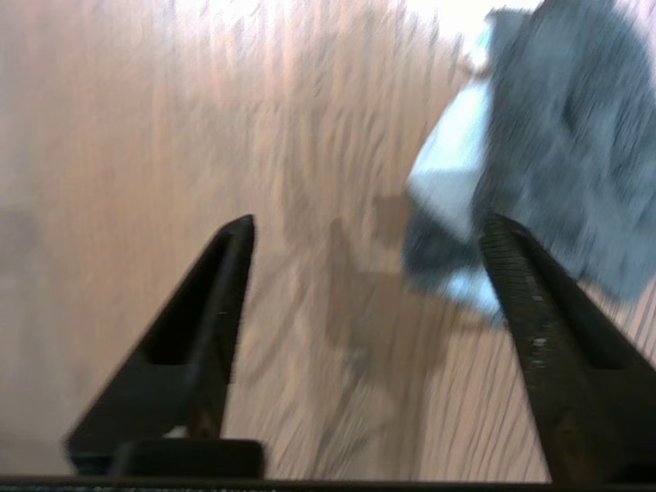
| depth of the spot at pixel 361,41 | 0.23 m. |
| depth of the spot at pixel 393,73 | 0.23 m. |
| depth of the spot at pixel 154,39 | 0.26 m. |
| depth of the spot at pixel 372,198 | 0.25 m. |
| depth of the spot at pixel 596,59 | 0.17 m. |
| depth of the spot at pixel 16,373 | 0.39 m. |
